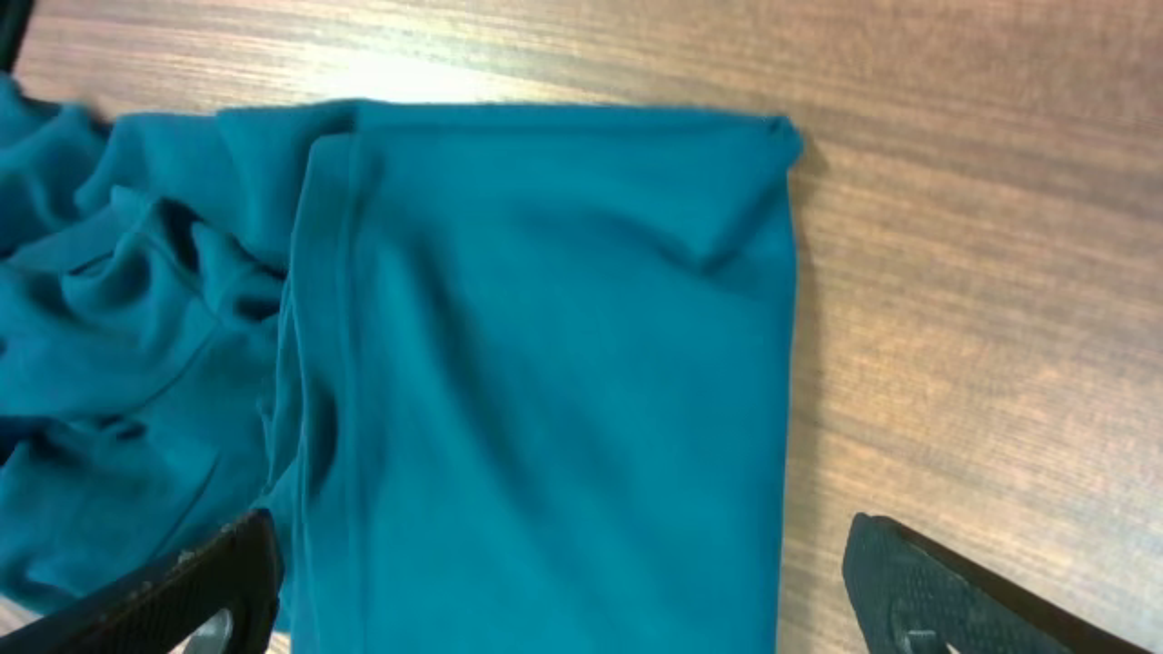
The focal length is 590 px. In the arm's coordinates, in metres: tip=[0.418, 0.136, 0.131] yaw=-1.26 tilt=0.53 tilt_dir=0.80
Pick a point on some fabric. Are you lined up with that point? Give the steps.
Fabric: pixel (406, 324)
Spot straight below the gripper: (664, 435)
Offset right in the picture ≈ -0.104 m
Offset up in the picture ≈ 0.040 m
Picture right, in the arm's axes = (cos(yaw), sin(yaw)) = (cos(-1.26), sin(-1.26)) = (0.306, -0.952)
Picture up, in the arm's axes = (-sin(yaw), cos(yaw)) = (0.952, 0.306)
Move = offset right · picture right + offset up · picture up = -0.104 · (0.306, -0.952) + 0.040 · (0.952, 0.306) = (0.006, 0.111) m
Target = tip + move = (0.418, 0.136) + (0.006, 0.111) = (0.424, 0.247) m
Length of the move = √(0.006² + 0.111²) = 0.111 m
Lined up (within 0.02 m)? 0.111 ≥ 0.02, so no
